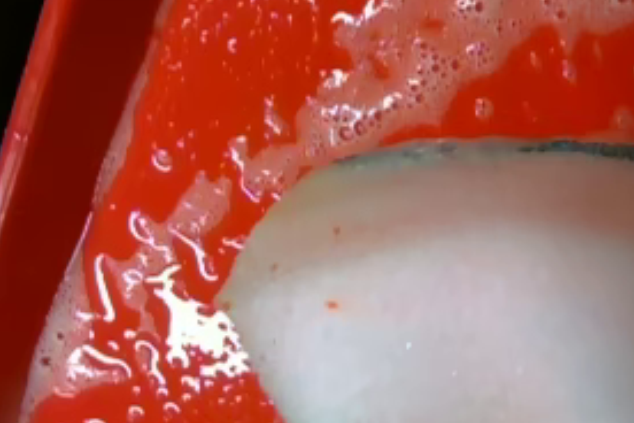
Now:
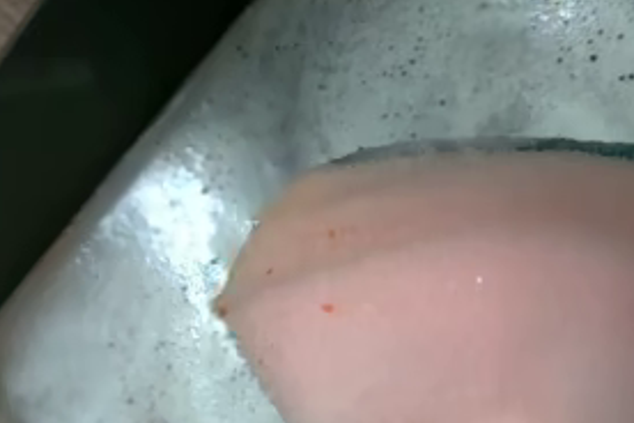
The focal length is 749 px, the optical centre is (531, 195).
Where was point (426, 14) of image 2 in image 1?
out of view
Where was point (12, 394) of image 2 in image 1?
out of view
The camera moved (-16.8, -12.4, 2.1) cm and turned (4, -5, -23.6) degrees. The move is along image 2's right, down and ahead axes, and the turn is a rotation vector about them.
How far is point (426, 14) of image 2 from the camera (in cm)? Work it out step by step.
Same point in image 1: out of view, so can't triangulate
Depth by eye ≈ 14.0 cm
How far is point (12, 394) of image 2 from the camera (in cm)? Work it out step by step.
Same point in image 1: out of view, so can't triangulate
Depth by eye ≈ 17.1 cm
